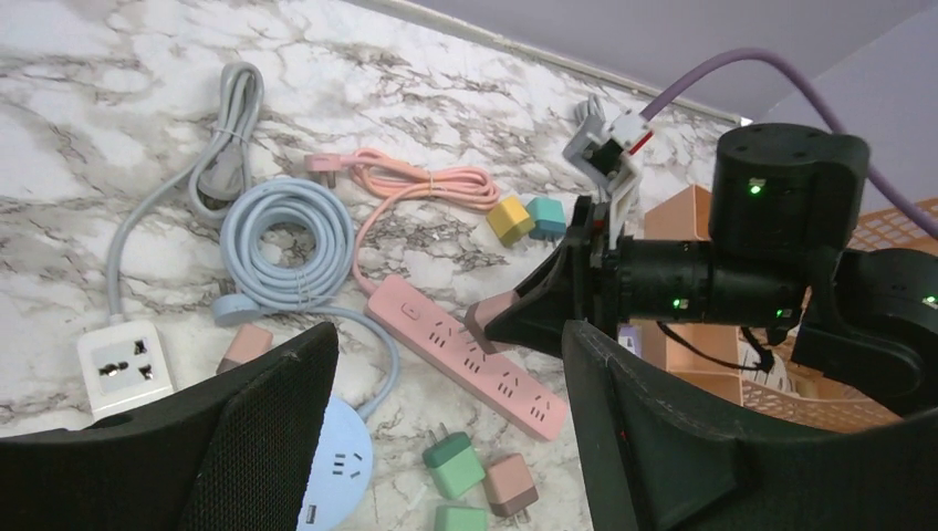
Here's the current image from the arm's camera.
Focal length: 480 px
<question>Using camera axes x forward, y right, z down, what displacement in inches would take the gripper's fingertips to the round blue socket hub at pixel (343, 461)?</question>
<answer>9.2, -3.8, 5.3</answer>
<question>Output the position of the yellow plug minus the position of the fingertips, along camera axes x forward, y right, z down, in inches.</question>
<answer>15.1, 1.9, -3.0</answer>
